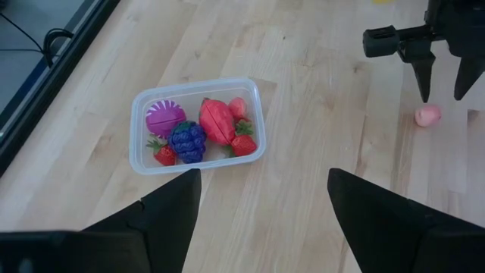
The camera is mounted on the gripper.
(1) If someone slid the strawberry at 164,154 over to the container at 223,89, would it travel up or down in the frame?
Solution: Up
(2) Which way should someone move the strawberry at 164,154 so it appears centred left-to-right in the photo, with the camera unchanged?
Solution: Right
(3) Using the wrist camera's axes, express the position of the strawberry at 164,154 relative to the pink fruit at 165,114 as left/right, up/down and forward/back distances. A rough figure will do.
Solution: Left by 0.00 metres, down by 0.05 metres, back by 0.01 metres
